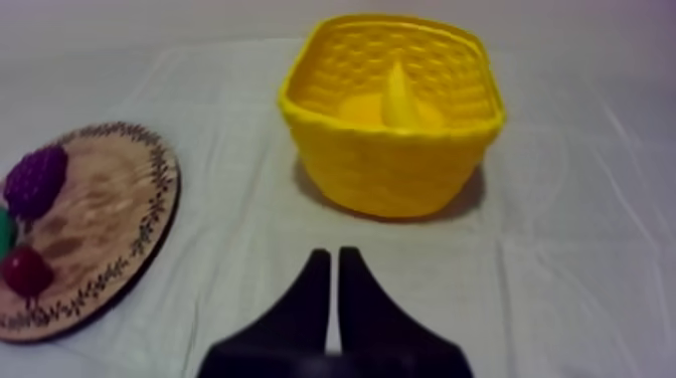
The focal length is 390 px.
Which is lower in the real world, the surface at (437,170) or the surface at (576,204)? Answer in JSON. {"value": "surface at (576,204)"}
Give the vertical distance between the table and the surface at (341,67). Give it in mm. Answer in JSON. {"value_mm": 48}
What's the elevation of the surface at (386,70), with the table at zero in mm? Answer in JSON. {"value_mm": 40}
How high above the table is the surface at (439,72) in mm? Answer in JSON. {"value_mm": 50}
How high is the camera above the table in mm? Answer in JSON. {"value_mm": 272}
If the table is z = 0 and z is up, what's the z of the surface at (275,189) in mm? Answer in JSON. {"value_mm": 0}
